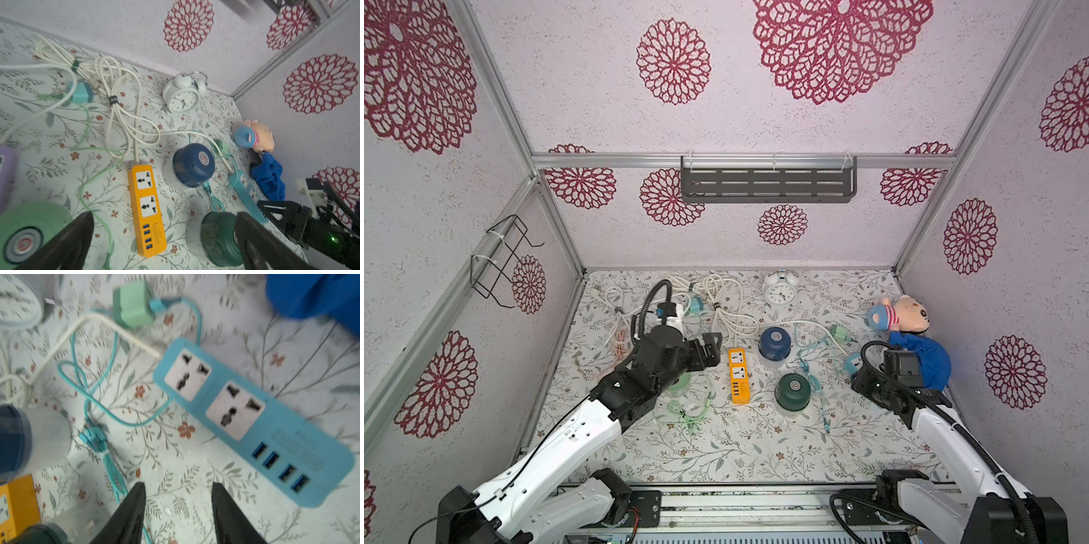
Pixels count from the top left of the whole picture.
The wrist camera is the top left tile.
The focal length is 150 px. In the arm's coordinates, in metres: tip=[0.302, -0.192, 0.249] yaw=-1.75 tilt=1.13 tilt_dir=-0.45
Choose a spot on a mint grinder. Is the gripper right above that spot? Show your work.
Mint grinder: pixel (15, 236)
Spot straight below the gripper: (101, 235)
Error right in the image ≈ -0.096 m
Error up in the image ≈ -0.006 m
Image right, in the arm's axes = (cos(yaw), sin(yaw)) = (cos(-1.75), sin(-1.75)) = (-0.178, -0.984)
Image up, in the arm's axes = (-sin(yaw), cos(yaw)) = (0.984, -0.178)
Move = error right · image right + error up · image up = -0.096 · (-0.178, -0.984) + (-0.006) · (0.984, -0.178) = (0.011, 0.096) m
Target = tip + move = (0.302, -0.192) + (0.011, 0.096) = (0.313, -0.096) m
Distance to move = √(0.011² + 0.096²) = 0.097 m
Lined up (within 0.02 m)? 0.097 ≥ 0.02, so no
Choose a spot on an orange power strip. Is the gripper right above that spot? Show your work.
Orange power strip: pixel (147, 211)
Spot straight below the gripper: (101, 235)
Error right in the image ≈ 0.071 m
Error up in the image ≈ 0.036 m
Image right, in the arm's axes = (cos(yaw), sin(yaw)) = (cos(-1.75), sin(-1.75)) = (-0.178, -0.984)
Image up, in the arm's axes = (-sin(yaw), cos(yaw)) = (0.984, -0.178)
Move = error right · image right + error up · image up = 0.071 · (-0.178, -0.984) + 0.036 · (0.984, -0.178) = (0.023, -0.076) m
Target = tip + move = (0.302, -0.192) + (0.023, -0.076) = (0.325, -0.268) m
Distance to move = √(0.023² + (-0.076)²) = 0.079 m
Lined up (within 0.02 m)? 0.079 ≥ 0.02, so no
